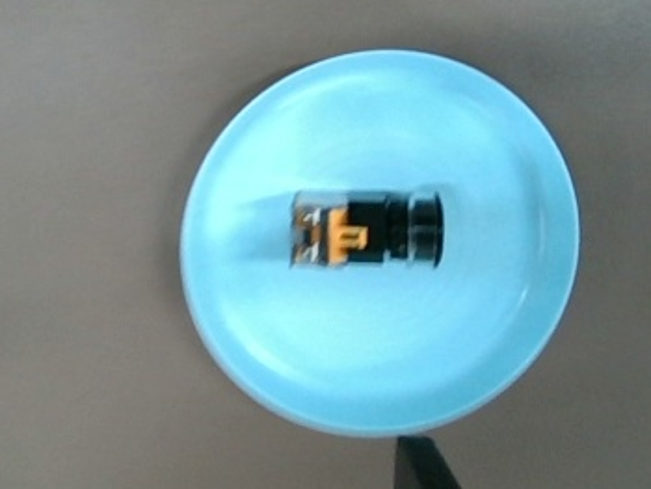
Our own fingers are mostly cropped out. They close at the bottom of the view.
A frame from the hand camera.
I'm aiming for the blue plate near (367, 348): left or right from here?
Right.
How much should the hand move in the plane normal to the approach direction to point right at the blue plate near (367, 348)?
Right: 80 mm, down: 28 mm.
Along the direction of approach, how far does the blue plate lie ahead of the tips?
196 mm.
